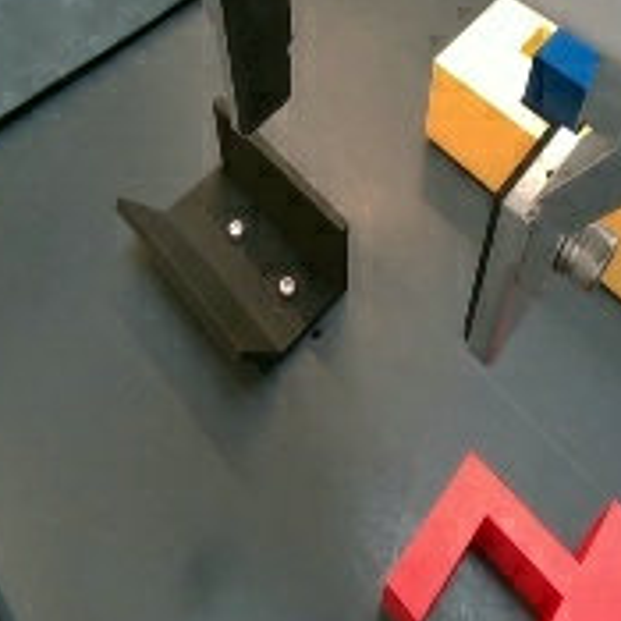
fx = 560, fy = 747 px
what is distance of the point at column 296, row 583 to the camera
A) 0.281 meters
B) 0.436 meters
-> A
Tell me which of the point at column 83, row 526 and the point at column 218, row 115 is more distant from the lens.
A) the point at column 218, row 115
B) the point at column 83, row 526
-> A
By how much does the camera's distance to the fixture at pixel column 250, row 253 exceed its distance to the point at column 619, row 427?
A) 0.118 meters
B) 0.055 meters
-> B
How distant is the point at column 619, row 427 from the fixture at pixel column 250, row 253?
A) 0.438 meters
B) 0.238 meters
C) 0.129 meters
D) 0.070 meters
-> B
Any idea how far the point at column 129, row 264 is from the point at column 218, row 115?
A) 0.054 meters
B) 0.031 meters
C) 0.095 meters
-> C
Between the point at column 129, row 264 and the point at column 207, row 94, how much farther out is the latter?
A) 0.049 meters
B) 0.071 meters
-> B
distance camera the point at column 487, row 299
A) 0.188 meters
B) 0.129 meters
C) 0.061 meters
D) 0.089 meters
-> B
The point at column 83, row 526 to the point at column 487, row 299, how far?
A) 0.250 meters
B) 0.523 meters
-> A
